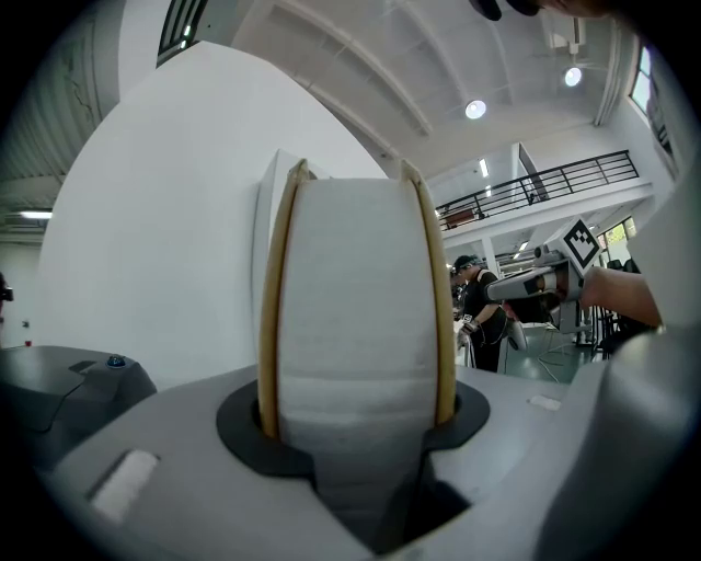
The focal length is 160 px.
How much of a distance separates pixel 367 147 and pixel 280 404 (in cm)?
534.0

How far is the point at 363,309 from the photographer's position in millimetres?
71

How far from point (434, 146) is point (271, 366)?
239.74 inches

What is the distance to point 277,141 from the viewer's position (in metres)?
0.835

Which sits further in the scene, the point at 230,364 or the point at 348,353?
the point at 230,364

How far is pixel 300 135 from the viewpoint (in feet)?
3.203

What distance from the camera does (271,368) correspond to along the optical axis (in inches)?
2.45

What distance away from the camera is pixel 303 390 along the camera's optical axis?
0.203 feet

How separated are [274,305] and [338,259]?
3.6 centimetres

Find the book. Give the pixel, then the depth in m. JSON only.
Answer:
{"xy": [355, 318], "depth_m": 0.070}

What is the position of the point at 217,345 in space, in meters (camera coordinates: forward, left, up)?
(0.516, 0.533, -0.264)

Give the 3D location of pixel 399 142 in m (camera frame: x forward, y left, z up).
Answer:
(4.016, -1.379, 4.067)

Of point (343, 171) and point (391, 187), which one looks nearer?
point (391, 187)

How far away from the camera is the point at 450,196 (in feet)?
15.969

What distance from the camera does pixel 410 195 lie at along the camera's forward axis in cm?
8.2

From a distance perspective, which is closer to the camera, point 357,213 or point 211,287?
point 357,213

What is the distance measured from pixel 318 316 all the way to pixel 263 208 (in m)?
0.738

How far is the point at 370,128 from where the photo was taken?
146.84 inches
